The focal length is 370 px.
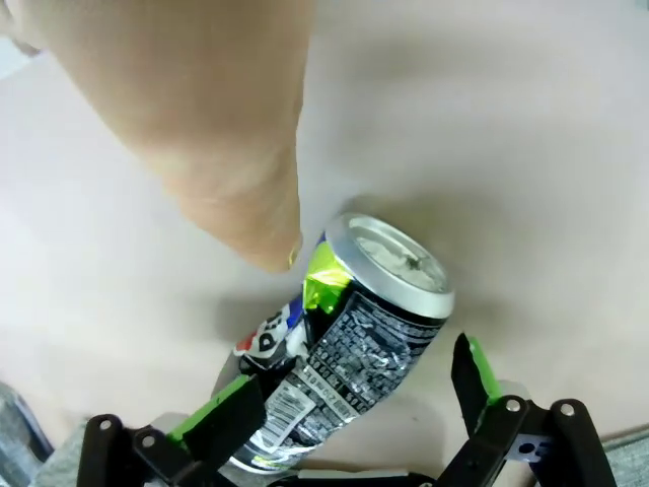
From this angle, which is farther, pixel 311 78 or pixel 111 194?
pixel 111 194

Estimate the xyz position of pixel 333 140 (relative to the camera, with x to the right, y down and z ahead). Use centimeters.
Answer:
(0.4, -4.2, 13.8)

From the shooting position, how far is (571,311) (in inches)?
5.63

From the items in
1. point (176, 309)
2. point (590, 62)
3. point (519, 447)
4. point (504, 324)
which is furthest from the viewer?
point (176, 309)

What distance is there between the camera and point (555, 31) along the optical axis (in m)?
0.108

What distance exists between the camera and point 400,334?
0.116 metres

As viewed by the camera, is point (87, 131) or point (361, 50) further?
point (87, 131)

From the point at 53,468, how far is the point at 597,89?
37.7 centimetres

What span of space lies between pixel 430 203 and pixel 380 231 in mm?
26

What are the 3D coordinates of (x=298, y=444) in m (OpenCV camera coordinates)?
(-0.009, 0.078, 0.137)

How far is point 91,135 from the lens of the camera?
15.4 cm

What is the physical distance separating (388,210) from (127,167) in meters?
0.120

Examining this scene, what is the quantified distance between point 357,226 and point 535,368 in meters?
0.116

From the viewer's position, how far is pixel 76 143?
15.7cm

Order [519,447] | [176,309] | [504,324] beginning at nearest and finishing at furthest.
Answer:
[519,447]
[504,324]
[176,309]

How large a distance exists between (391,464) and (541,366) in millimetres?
100

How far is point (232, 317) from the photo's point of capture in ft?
0.563

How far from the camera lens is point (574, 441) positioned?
0.072 m

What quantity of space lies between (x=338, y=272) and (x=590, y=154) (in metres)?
0.114

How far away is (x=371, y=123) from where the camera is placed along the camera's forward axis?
13.4 cm

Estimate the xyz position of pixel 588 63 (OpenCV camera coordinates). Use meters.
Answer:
(0.107, -0.076, 0.108)

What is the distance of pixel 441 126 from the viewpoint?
0.425 feet

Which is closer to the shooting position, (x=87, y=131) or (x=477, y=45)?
(x=477, y=45)
